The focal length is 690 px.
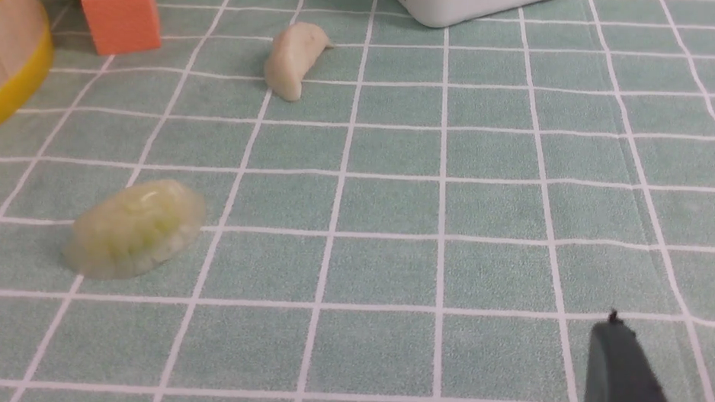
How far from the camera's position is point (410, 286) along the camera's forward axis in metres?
0.282

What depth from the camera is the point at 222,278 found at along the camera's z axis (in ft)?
0.952

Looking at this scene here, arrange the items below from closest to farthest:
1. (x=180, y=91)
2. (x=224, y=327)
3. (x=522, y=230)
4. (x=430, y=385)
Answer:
(x=430, y=385) < (x=224, y=327) < (x=522, y=230) < (x=180, y=91)

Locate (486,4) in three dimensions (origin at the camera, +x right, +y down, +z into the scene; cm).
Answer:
(8.1, -12.3, 42.9)

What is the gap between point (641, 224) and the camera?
30.1cm

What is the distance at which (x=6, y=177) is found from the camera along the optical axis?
34.2 centimetres

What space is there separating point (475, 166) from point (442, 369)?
11.7 centimetres

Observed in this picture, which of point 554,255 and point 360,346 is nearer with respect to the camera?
point 360,346

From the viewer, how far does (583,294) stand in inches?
10.80

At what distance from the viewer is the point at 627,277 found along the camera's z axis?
0.280 m

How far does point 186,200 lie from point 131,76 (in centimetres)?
13.1

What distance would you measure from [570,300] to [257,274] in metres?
0.129

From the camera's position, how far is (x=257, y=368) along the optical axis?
0.258m

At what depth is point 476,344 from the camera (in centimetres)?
26.0

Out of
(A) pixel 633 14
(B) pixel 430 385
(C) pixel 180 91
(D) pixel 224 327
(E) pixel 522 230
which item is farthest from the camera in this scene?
(A) pixel 633 14

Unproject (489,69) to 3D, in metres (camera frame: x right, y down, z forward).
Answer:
(0.076, -0.076, 0.396)

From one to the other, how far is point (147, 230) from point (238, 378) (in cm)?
7.5

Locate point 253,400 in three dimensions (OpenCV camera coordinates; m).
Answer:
(-0.036, 0.070, 0.248)

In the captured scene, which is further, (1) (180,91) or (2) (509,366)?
(1) (180,91)

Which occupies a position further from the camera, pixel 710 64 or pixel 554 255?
pixel 710 64

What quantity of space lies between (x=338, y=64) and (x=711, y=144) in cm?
20.8

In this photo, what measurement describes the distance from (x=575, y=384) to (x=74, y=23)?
36.8cm

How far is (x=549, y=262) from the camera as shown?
11.33 inches
